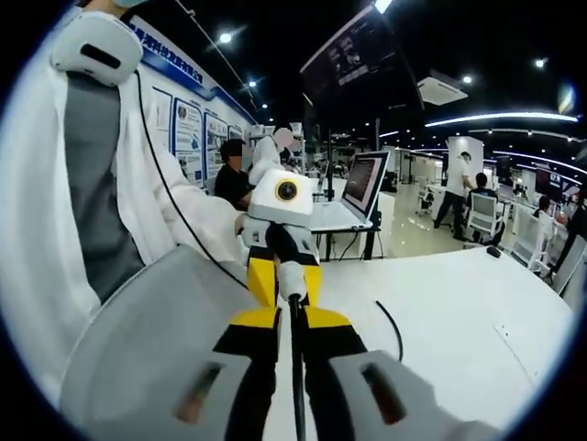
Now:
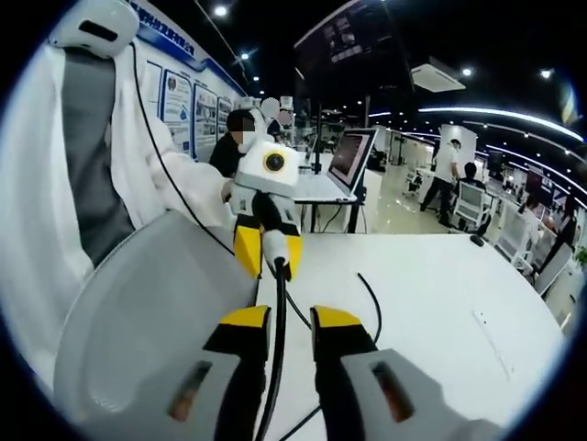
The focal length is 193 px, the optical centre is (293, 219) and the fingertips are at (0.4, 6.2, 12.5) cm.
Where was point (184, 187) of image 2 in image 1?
[195, 222]
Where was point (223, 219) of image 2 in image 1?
[236, 253]
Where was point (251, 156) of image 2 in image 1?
[263, 186]
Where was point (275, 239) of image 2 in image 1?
[291, 270]
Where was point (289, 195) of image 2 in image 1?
[304, 224]
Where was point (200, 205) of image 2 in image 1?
[212, 239]
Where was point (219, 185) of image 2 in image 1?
[232, 218]
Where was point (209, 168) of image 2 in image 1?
[221, 202]
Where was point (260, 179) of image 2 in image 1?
[274, 210]
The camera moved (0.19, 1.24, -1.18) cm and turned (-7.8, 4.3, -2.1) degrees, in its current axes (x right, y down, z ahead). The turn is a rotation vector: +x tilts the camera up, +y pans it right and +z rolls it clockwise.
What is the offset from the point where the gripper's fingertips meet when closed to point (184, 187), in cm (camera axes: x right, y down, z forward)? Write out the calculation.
Match in image 1: (195, 222)
Lens distortion: too large to triangulate
Depth ~ 27.2 cm
Right of the camera ~ -17.5 cm
Down from the camera ~ -5.1 cm
From the fingertips = (right, down, depth) - fingertips = (-17.5, -5.1, 27.2) - (0.4, 6.2, 12.5) = (-17.9, -11.3, 14.7) cm
Would closing now pinch that exact spot? no
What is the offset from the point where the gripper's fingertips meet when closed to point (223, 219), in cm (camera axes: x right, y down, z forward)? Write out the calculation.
Match in image 1: (236, 253)
Lens distortion: small
Without the rotation = (236, 253) rotated by (7.8, -4.3, 2.1) degrees = (220, 225)
Shift in y = 225 - 219 = 6 px, too small to triangulate
Depth ~ 30.3 cm
Right of the camera ~ -11.6 cm
Down from the camera ~ -0.1 cm
From the fingertips = (right, down, depth) - fingertips = (-11.6, -0.1, 30.3) - (0.4, 6.2, 12.5) = (-12.0, -6.3, 17.8) cm
Would closing now pinch that exact spot? no
